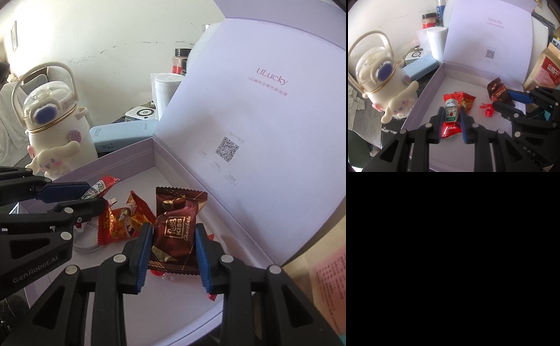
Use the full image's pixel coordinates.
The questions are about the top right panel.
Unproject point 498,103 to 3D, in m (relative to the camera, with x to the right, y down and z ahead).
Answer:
(0.068, 0.026, 0.115)

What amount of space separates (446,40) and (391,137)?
0.992ft

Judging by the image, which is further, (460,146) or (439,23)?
(439,23)

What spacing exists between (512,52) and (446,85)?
19.5 cm

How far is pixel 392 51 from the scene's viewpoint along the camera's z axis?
0.11 meters

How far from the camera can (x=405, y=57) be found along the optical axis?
1.089ft

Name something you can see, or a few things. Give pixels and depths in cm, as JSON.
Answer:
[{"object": "ketchup sachet", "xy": [451, 112], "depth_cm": 11.4}, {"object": "open box", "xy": [432, 85], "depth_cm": 19.4}, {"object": "cream bottle", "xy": [385, 74], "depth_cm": 8.6}]

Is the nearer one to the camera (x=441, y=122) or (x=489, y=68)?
(x=441, y=122)

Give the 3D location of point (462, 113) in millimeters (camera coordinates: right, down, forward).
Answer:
(11, 35, 102)

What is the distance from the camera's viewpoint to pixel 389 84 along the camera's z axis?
101mm

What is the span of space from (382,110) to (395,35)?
409 mm

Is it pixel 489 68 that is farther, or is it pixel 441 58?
pixel 441 58

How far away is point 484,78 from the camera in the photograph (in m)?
0.21

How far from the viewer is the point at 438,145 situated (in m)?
0.14

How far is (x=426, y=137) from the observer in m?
0.06

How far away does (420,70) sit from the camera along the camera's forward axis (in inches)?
9.51

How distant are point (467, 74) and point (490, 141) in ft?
0.57

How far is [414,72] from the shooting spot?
237mm
